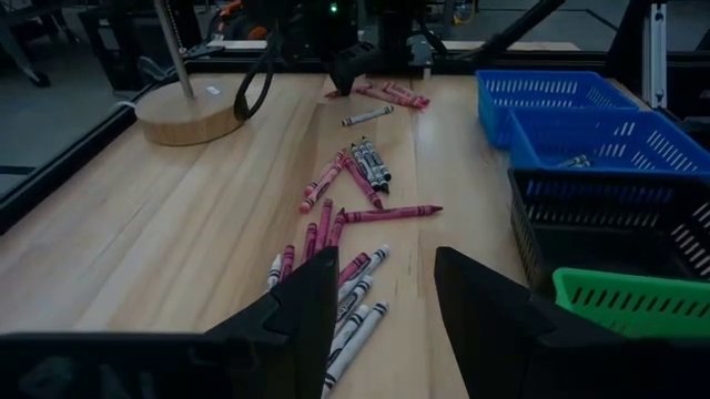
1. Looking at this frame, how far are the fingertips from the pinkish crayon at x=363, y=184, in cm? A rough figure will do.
26 cm in a straight line.
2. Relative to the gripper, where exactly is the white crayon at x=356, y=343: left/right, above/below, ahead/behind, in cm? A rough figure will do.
The move is 1 cm to the left, 11 cm down and 9 cm forward.
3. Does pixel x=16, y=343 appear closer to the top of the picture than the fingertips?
No.
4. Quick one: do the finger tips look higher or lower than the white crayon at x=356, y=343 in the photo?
In the photo, the finger tips appear higher than the white crayon at x=356, y=343.
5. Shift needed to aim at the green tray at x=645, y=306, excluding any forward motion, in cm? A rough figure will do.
Shift it 17 cm to the right and 8 cm down.
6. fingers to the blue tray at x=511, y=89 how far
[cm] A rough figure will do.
It measures 45 cm.
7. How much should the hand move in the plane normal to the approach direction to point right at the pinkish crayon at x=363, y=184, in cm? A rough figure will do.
The sideways and vertical offset from the gripper's axis to the pinkish crayon at x=363, y=184 is 1 cm to the left and 5 cm down.
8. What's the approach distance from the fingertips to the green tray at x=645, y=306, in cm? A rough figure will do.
9 cm or so.
